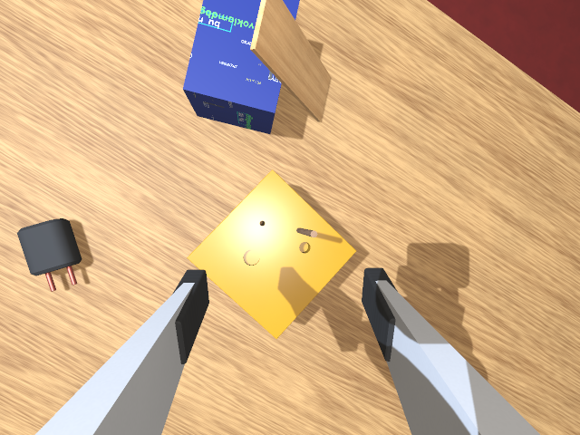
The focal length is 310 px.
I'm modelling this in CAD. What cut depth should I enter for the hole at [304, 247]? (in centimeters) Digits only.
1.1
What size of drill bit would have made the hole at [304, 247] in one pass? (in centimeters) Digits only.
1.0
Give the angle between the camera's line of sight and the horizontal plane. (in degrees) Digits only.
83
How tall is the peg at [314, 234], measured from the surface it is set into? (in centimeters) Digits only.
6.4
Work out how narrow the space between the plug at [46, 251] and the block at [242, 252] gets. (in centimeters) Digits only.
11.0
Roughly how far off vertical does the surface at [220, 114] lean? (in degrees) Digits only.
0
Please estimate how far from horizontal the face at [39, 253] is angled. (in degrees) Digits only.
0
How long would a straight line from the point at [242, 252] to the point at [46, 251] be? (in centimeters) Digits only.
17.9
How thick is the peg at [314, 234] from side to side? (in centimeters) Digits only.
0.4
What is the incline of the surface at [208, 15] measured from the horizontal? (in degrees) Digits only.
0
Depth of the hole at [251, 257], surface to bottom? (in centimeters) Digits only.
0.4
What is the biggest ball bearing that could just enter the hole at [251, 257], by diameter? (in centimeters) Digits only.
1.3
